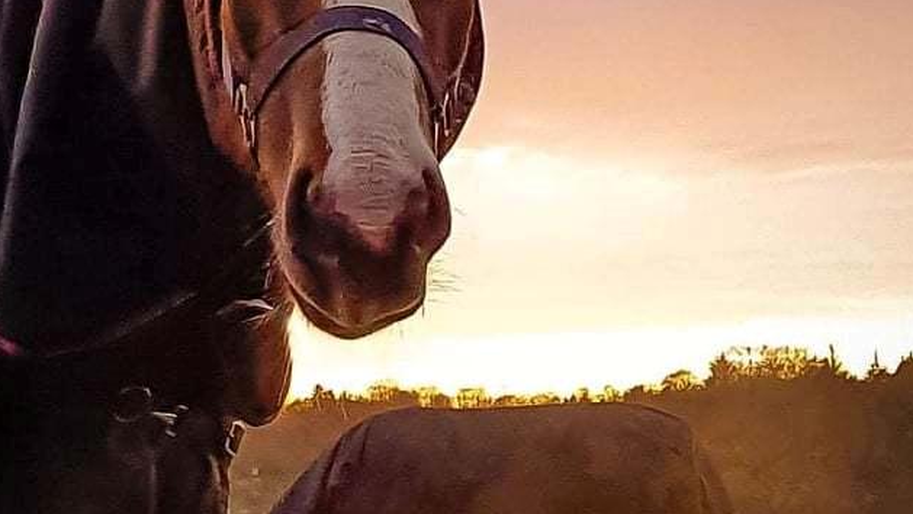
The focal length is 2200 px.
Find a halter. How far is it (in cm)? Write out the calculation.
Location: (325, 25)
Edges: (212, 25), (476, 89)
Span in pixels = sqrt((476 - 212)**2 + (89 - 25)**2) = 272 px
Physical span ~ 24.6 cm
Depth = focal length * physical span / span in pixels = 2200 * 24.6 / 272 = 199.0 cm
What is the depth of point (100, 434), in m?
2.141
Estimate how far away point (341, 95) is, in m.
1.903
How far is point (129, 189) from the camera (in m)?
2.117
